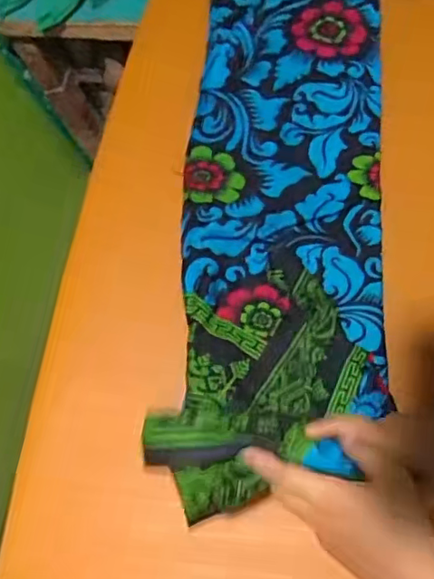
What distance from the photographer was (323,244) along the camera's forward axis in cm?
58.4

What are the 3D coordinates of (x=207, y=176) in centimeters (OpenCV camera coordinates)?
(-0.7, -12.2, 62.0)

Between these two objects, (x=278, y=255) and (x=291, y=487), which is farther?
(x=278, y=255)

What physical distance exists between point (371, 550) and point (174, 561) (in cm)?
23.7

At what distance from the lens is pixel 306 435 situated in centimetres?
40.3

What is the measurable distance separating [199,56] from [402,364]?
46.3 cm

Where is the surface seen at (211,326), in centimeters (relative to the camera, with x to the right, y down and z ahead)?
(-0.2, 3.5, 55.3)

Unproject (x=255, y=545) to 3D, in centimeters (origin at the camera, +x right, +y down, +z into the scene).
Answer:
(3.8, 23.4, 52.8)

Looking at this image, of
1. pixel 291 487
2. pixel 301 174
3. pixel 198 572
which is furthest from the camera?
pixel 301 174

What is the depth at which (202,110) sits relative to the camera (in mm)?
649

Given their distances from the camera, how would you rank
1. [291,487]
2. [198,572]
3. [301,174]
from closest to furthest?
[291,487], [198,572], [301,174]

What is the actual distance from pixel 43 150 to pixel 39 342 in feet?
1.23

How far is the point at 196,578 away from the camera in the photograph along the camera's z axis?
0.52 meters

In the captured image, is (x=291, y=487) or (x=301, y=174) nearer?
(x=291, y=487)

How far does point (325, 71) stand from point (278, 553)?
0.51m

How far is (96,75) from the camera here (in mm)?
1150

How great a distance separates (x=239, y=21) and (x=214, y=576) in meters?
0.60

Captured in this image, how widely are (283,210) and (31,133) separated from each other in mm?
731

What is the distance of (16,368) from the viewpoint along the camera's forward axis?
1135 millimetres

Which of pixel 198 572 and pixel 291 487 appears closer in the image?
pixel 291 487

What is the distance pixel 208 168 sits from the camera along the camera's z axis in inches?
24.50

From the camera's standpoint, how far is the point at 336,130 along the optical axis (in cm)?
61.7

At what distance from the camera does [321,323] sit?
20.46 inches
